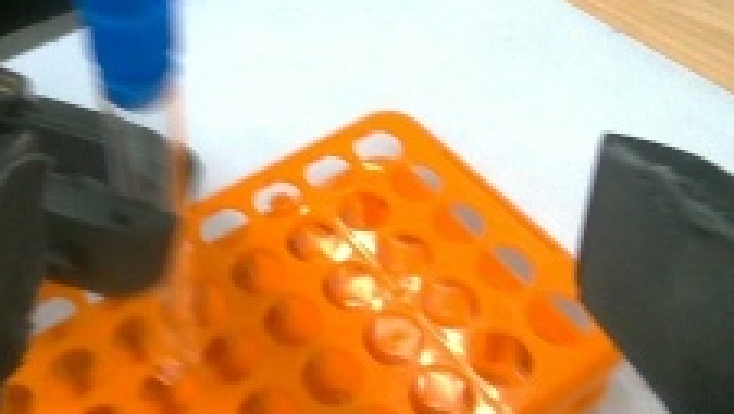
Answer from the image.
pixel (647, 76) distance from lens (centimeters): 36.9
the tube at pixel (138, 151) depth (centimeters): 13.9
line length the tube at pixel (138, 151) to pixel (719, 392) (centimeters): 10.4
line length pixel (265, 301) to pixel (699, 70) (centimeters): 28.5
